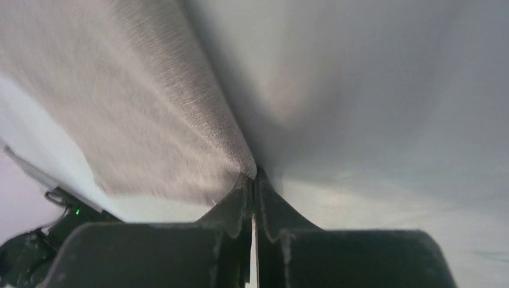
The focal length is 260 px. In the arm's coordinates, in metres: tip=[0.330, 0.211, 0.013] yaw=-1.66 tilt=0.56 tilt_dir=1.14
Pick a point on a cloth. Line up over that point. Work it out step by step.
Cloth: at (105, 58)
Going straight down, the gripper lands at: (255, 171)
Offset right in the image ≈ -0.104 m
Offset up in the image ≈ 0.048 m
Image right, in the arm's axes = (cos(yaw), sin(yaw)) = (cos(-1.66), sin(-1.66)) = (-0.089, -0.996)
Image up, in the arm's axes = (-sin(yaw), cos(yaw)) = (0.996, -0.089)
Move = offset right × image right + offset up × image up = -0.104 × (-0.089, -0.996) + 0.048 × (0.996, -0.089) = (0.057, 0.099) m
Goal = tip + move = (0.330, 0.211) + (0.057, 0.099) = (0.387, 0.310) m
Length of the move = √(0.057² + 0.099²) = 0.114 m
Lined up before the move (within 0.02 m)? 0.114 ≥ 0.02, so no
